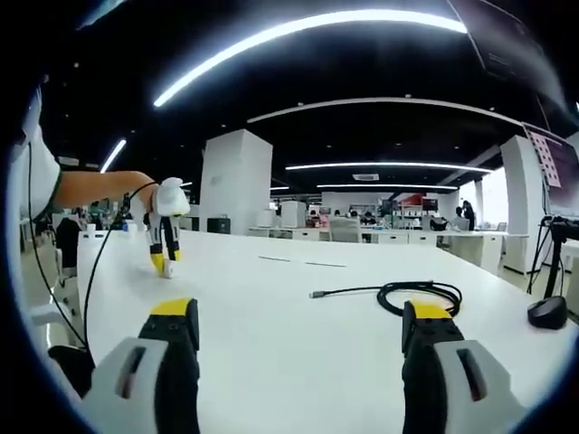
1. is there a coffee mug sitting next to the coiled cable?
no, there's no mug next to the cable.
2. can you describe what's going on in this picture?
it's a wide-angle view over a white table in a big open office with a dark ceiling and long strip lights. a coiled black cable lies on the table, and the camera's own gripper fingers with yellow tips stick in at the bottom. on the left, someone's arm reaches in with a gloved hand and another yellow-tipped gripper.
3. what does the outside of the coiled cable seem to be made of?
it looks like black plastic or rubber.
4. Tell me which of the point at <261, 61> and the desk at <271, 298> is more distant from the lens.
The point at <261, 61>
